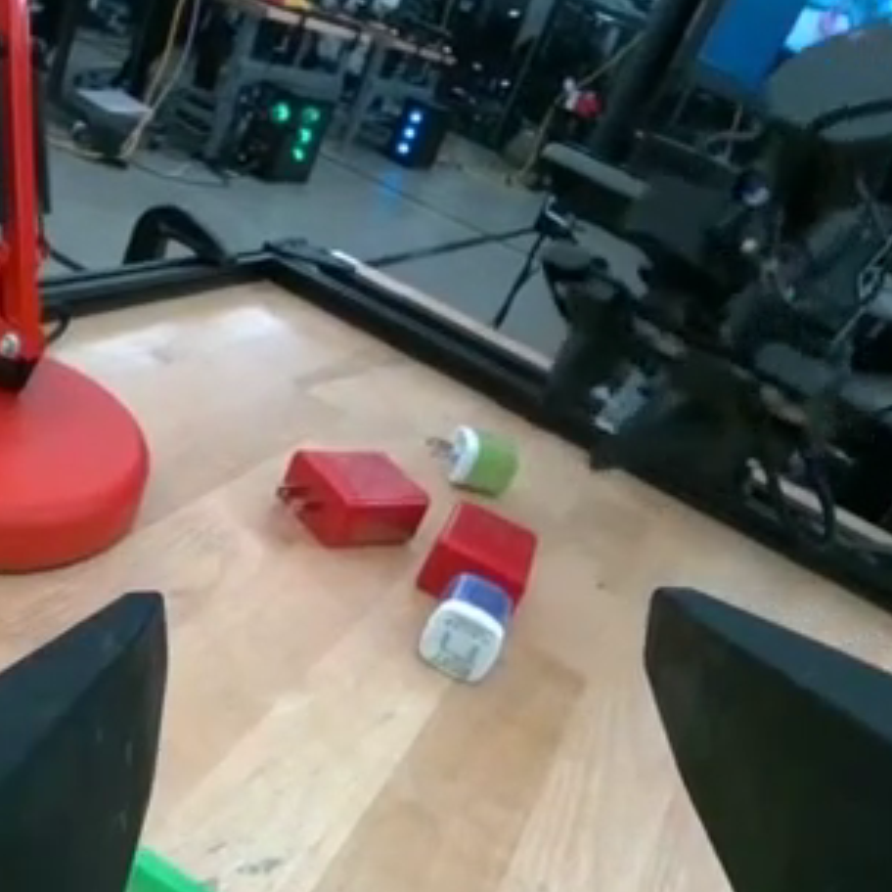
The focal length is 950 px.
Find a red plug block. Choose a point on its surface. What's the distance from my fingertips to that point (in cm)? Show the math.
Where the fingertips would meet: at (404, 622), depth ~ 11.0 cm
Red plug block: at (350, 494), depth ~ 43.2 cm
Ahead = object depth - fingertip depth = 43.2 - 11.0 = 32.2 cm
Right of the fingertips ~ 0.6 cm
Down from the fingertips ~ -0.2 cm
Total distance = sqrt(ahead**2 + right**2 + down**2) = sqrt(32.2**2 + 0.6**2 + (-0.2)**2) = 32.2 cm
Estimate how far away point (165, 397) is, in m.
0.512
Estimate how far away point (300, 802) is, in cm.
29.8
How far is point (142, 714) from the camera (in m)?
0.095
